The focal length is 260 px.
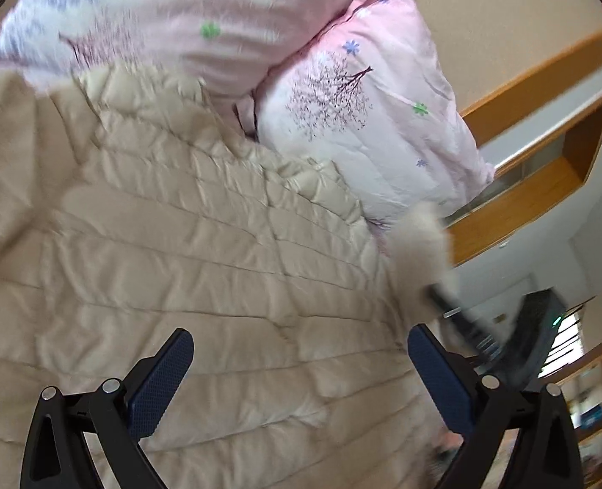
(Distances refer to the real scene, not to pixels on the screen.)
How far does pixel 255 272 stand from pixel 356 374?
0.144 m

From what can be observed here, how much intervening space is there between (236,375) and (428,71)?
407 mm

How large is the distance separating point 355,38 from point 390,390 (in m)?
0.462

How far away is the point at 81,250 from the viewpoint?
12.0 centimetres

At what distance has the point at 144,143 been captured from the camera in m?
0.189

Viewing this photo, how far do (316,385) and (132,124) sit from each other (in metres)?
0.279

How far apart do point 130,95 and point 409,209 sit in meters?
0.502

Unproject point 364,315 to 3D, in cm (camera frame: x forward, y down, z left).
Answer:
(33.1, 9.4, -8.4)

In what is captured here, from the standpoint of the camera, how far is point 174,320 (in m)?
0.147

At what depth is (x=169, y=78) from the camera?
0.193 meters

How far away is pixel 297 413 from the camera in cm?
16.3

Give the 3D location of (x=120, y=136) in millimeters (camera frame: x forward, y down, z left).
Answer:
(172, -95, 156)

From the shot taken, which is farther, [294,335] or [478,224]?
[478,224]

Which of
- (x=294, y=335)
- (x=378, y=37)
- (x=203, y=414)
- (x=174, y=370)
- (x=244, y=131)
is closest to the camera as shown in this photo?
(x=174, y=370)

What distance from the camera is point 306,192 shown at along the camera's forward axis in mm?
357

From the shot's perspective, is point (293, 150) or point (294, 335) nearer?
point (294, 335)

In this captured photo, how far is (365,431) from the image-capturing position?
0.666 ft

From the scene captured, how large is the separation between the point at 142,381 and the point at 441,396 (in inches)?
4.01

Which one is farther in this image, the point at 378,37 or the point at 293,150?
the point at 293,150

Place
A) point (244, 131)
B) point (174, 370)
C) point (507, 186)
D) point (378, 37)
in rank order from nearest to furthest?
point (174, 370) → point (378, 37) → point (244, 131) → point (507, 186)

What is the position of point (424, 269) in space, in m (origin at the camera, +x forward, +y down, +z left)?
(0.267, 0.027, -0.138)

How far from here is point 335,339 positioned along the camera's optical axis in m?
0.248

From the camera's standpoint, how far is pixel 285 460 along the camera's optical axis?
0.134 meters
